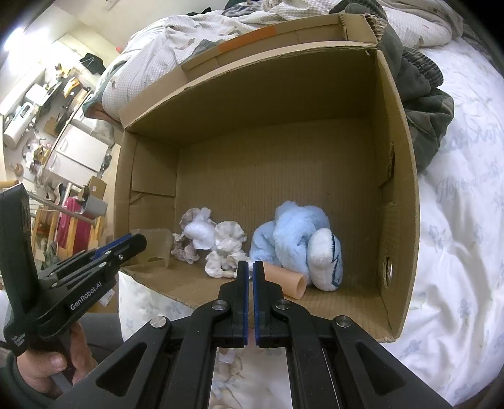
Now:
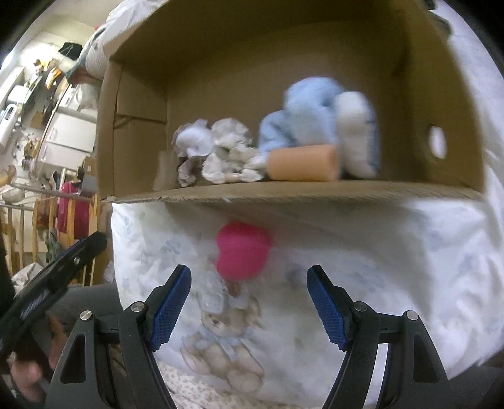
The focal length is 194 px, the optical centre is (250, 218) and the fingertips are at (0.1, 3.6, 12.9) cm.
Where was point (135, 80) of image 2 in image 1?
[149, 154]
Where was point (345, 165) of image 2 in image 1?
[312, 282]
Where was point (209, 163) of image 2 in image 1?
[211, 261]
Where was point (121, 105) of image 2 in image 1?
[136, 181]
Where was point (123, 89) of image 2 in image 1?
[138, 163]
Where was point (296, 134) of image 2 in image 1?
[278, 257]
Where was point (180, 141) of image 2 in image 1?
[188, 233]
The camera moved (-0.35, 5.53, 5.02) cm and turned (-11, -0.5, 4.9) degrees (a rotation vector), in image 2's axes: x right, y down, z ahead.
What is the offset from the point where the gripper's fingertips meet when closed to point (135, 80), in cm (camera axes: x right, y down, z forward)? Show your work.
Same point in image 1: (149, 154)
Lens distortion: too large to triangulate
Estimated depth: about 16.9 cm
Right of the camera: about -14.8 cm
Down from the camera: about -17.7 cm
From the fingertips = (right, down, depth) - fingertips = (-14.8, -17.7, 16.9) - (0.1, 3.6, 12.9) = (-14.9, -21.3, 4.0) cm
Between the fingers? no
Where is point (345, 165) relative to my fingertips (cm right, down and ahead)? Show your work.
Same point in image 1: (312, 282)
Lens distortion: too large to triangulate
Estimated depth: about 11.4 cm
Right of the camera: about 6.2 cm
Down from the camera: about -3.5 cm
From the fingertips = (right, down, depth) - fingertips = (6.2, -3.5, 11.4) - (0.1, 3.6, 12.9) = (6.1, -7.1, -1.5) cm
Between the fingers? no
